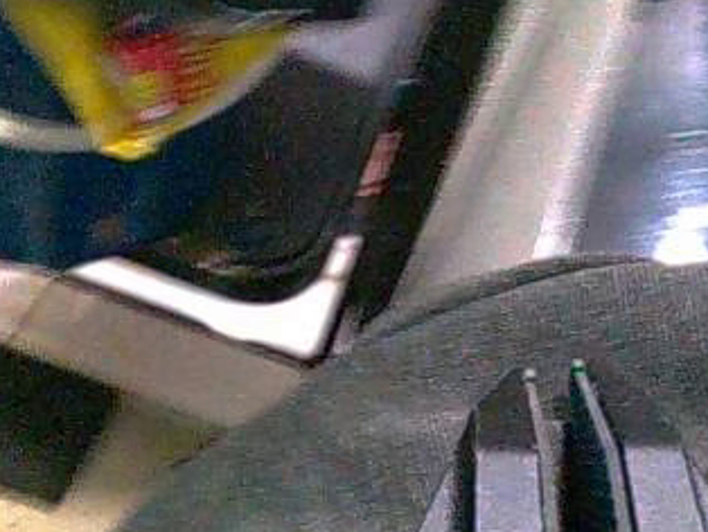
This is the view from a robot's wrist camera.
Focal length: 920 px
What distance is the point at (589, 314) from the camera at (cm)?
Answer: 12.2
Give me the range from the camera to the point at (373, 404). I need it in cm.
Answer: 12.1
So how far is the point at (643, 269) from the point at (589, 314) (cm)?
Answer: 1.0
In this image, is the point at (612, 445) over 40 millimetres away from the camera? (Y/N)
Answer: Y
